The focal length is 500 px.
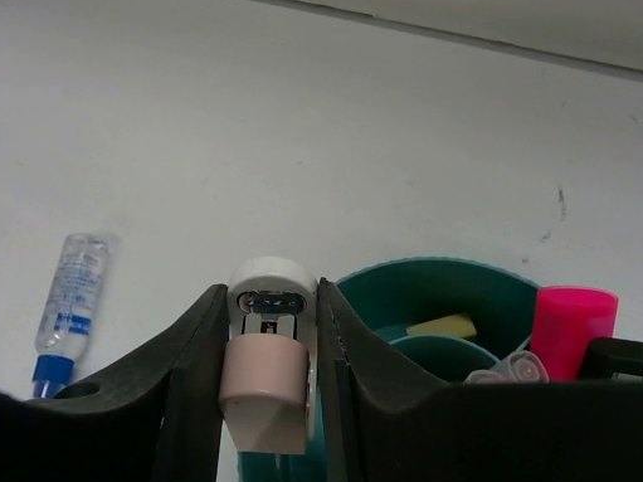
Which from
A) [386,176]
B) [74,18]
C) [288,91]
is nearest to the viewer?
[386,176]

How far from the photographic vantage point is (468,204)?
339 mm

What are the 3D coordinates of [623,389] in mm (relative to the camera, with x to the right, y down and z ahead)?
(21, 10, 35)

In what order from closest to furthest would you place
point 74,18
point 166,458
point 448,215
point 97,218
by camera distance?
point 166,458
point 448,215
point 97,218
point 74,18

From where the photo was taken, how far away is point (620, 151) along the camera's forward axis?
0.339 meters

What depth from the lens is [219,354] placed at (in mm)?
108

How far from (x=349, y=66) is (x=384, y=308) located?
0.260 metres

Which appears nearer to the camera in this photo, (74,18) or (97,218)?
(97,218)

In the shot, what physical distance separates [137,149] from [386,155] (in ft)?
0.721

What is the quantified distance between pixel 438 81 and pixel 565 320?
0.276m

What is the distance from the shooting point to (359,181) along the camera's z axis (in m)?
0.366

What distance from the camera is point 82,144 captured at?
17.64 inches

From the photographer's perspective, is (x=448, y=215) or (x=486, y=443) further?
(x=448, y=215)

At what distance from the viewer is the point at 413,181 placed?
0.357 m

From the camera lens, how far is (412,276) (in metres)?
0.228

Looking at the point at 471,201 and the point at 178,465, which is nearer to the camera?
the point at 178,465

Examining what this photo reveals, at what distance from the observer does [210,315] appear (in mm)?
114

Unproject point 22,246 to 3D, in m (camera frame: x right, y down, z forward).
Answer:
(-0.249, 0.004, 0.397)

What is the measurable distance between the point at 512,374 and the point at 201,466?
0.101 metres

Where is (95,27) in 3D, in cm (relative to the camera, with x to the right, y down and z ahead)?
(-26.1, -24.6, 55.0)

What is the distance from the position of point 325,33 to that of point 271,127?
0.119 m

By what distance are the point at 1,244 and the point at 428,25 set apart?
0.423 m

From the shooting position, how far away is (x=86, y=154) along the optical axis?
0.440 meters
